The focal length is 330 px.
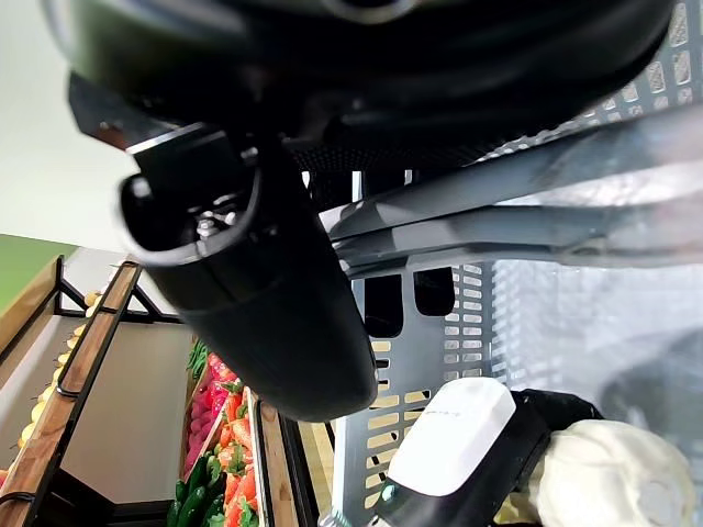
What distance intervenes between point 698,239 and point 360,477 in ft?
0.774

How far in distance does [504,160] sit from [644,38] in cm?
2.9

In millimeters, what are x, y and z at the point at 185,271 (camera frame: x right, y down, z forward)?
(-26, 0, 52)

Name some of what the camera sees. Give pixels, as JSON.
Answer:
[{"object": "white thumb cover", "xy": [450, 434]}]

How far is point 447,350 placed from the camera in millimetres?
294

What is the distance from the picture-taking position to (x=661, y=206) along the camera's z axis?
6.5 centimetres

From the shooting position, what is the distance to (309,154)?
0.064m

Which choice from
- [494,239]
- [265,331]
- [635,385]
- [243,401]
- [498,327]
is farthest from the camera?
[243,401]

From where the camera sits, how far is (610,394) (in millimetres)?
268

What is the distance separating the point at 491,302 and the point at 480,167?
29.0 cm

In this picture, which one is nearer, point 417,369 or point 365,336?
point 365,336

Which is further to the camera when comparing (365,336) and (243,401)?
(243,401)

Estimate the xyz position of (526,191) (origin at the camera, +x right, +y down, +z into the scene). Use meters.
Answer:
(0.040, -0.019, 0.075)

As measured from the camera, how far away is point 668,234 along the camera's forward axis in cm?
6.7

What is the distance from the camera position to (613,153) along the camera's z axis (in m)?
0.067

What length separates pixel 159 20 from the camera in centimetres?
4.0

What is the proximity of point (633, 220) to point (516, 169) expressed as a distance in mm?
25

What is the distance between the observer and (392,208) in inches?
3.38
